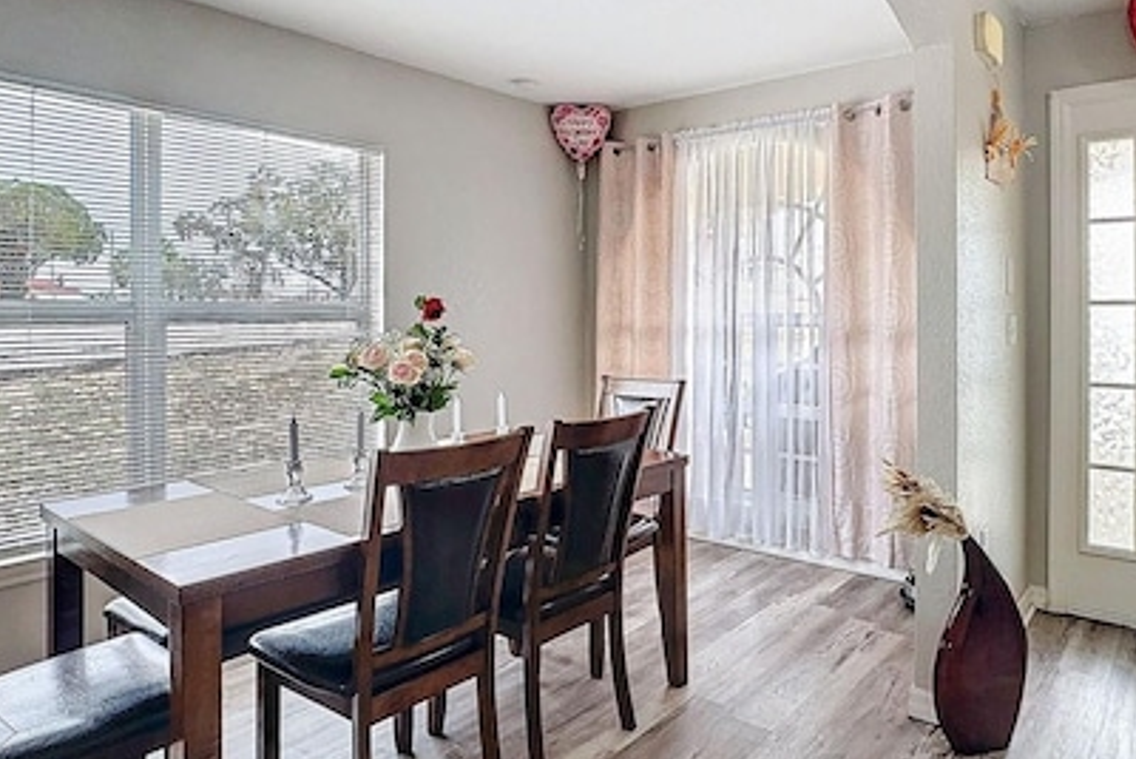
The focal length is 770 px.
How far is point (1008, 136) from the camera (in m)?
2.688
